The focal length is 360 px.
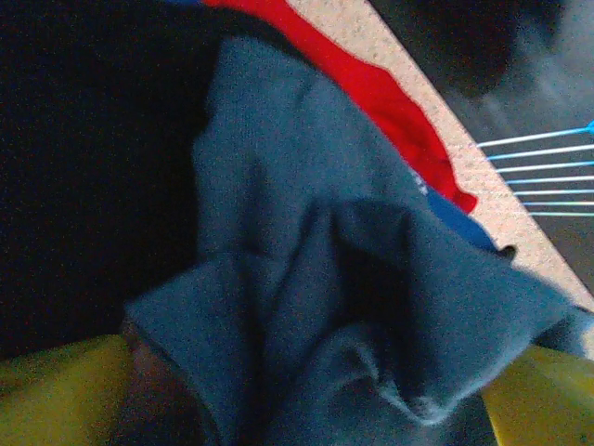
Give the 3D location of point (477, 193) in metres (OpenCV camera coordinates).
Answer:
(0.152, -0.024, 0.303)

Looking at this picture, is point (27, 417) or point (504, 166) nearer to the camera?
point (27, 417)

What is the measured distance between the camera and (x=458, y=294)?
0.064m

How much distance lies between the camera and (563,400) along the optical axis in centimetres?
6.4

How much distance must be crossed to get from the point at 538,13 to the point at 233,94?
19.0cm

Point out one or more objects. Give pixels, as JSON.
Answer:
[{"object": "slate-blue t-shirt", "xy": [353, 280]}]

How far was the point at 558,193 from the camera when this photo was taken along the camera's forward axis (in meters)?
0.305

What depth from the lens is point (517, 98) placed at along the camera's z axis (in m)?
0.238

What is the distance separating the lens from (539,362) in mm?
74

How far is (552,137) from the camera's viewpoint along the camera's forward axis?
0.255m

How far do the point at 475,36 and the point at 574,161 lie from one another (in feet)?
0.429

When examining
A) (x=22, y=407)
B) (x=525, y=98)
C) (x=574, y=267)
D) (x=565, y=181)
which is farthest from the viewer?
(x=574, y=267)

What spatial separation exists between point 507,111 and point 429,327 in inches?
9.60

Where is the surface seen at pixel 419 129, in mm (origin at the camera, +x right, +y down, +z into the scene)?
(81, -61, 236)

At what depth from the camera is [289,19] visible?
0.629ft

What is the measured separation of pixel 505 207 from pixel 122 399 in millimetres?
339

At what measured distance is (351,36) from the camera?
220 mm

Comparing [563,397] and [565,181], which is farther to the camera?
[565,181]
